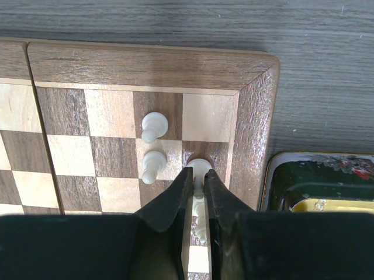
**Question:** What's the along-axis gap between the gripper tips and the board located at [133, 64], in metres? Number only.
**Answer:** 0.043

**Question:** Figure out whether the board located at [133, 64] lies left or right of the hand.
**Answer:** left

